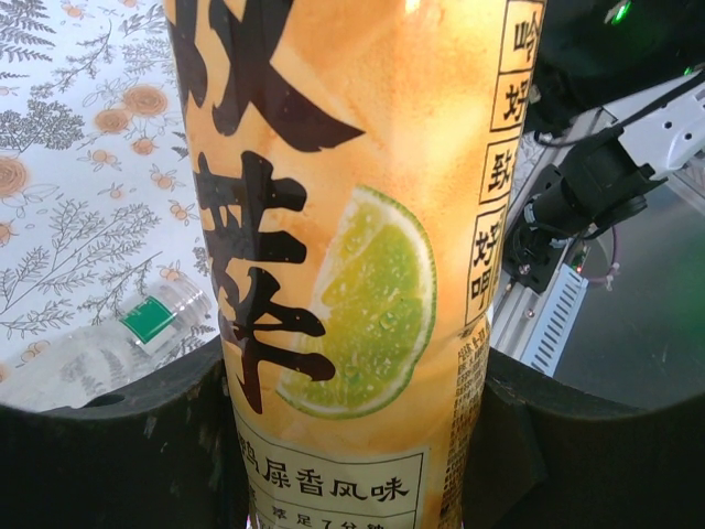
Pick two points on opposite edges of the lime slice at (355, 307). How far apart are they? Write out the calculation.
Real size ≈ 1.9 cm
Edge pixels: (314, 292), (430, 334)
Size in pixels = sqrt((430 - 314)^2 + (334 - 292)^2) = 123 px
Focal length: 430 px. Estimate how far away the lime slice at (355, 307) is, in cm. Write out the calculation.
Depth = focal length * real size / size in pixels = 430 * 1.9 / 123 = 6.6 cm
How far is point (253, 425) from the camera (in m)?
0.080
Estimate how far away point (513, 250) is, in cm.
49.5
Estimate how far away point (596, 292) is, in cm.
52.5
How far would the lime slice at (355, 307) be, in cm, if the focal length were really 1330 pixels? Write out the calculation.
Depth = focal length * real size / size in pixels = 1330 * 1.9 / 123 = 20.5 cm
